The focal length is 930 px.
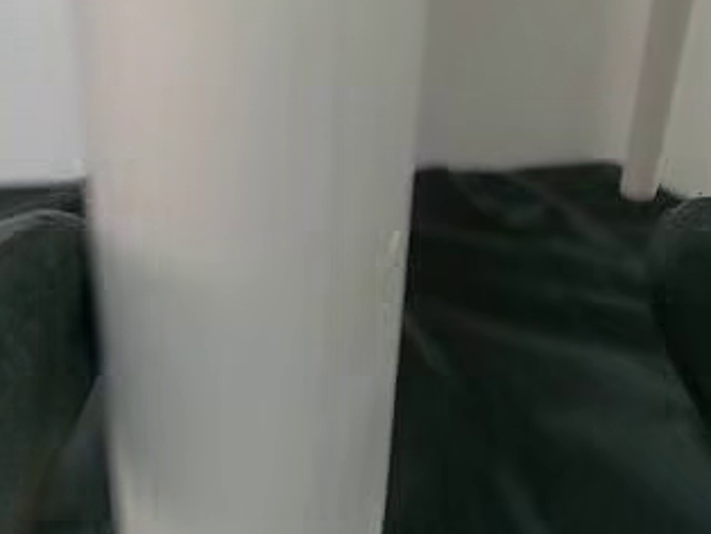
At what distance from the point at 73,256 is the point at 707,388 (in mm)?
60

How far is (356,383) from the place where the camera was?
9.9 cm

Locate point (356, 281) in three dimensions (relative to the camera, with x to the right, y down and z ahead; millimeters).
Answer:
(0, 1, 93)

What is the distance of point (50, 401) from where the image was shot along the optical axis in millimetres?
78

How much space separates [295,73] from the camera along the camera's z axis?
8.0 cm

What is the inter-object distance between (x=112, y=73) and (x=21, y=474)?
0.035 metres

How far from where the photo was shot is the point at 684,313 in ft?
0.306

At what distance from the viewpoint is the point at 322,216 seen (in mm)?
87

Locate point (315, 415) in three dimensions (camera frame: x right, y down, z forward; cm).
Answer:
(-0.4, 1.5, 9.5)

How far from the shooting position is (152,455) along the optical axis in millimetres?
94

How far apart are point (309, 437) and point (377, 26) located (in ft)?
0.138

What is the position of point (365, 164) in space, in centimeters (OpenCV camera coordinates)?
(0.1, -1.0, 8.8)

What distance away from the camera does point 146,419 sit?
0.092 m

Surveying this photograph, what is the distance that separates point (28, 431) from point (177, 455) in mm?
22

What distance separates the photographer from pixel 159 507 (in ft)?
0.315

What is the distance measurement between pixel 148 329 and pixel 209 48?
0.028 m

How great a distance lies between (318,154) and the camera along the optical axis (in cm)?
8.4
